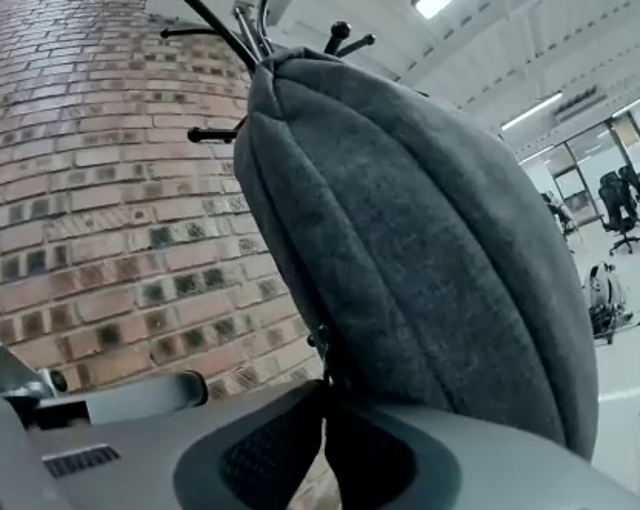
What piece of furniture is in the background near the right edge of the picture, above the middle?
An office chair
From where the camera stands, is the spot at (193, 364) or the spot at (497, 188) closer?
the spot at (497, 188)
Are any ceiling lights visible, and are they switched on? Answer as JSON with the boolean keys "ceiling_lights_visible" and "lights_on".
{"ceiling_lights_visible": true, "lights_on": true}
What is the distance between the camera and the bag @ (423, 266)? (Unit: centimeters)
7.5 cm
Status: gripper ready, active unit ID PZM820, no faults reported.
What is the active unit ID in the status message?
PZM820
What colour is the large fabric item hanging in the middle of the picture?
Dark grey
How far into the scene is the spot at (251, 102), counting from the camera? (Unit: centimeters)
12.3 cm
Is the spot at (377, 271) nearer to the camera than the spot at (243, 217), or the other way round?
the spot at (377, 271)
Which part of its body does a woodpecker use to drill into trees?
Its beak
